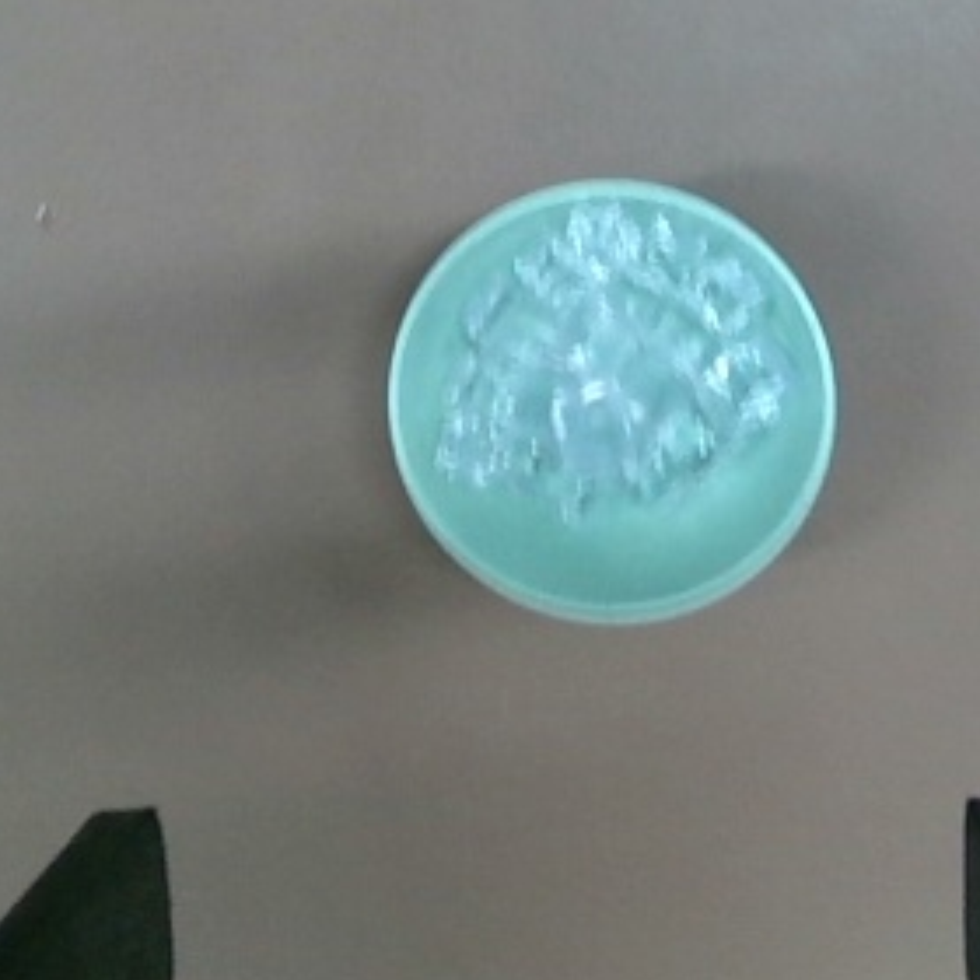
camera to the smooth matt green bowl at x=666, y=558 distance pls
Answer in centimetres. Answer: 43.0 cm.
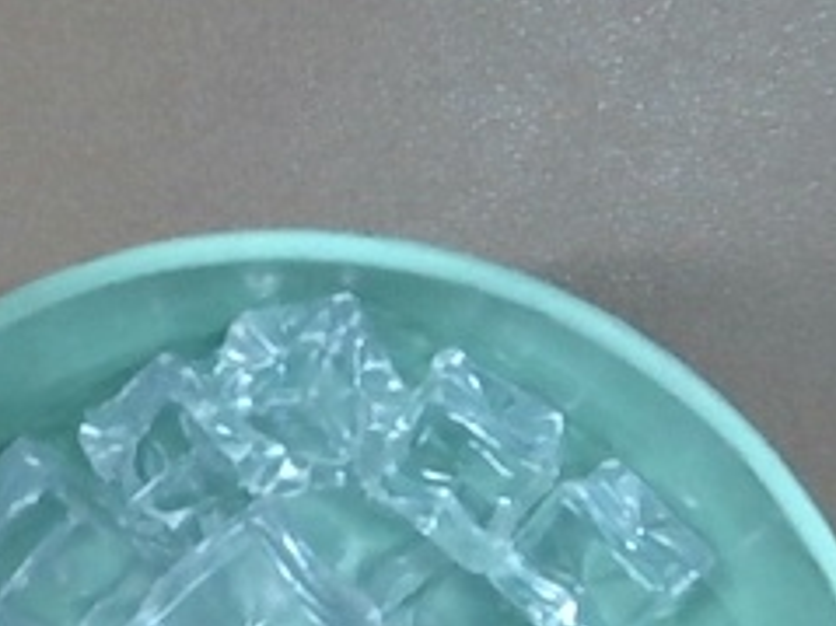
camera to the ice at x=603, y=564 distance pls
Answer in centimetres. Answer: 16.3 cm.
